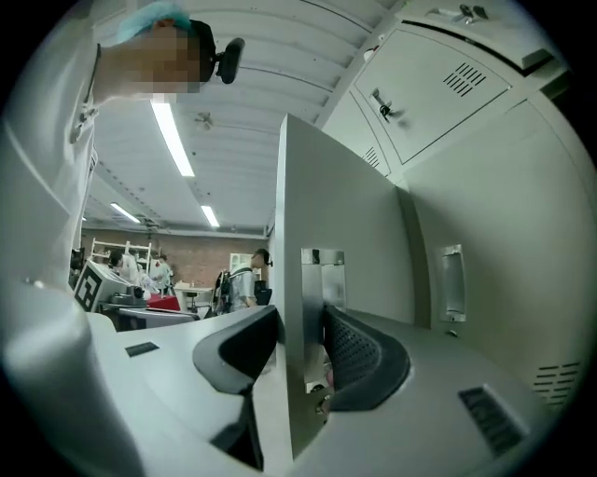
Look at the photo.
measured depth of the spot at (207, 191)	2.58 meters
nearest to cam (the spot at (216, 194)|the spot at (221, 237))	the spot at (216, 194)
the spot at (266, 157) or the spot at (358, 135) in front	the spot at (358, 135)
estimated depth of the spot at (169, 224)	3.79 meters
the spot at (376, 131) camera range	0.28 meters
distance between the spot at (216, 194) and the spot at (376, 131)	3.21 meters
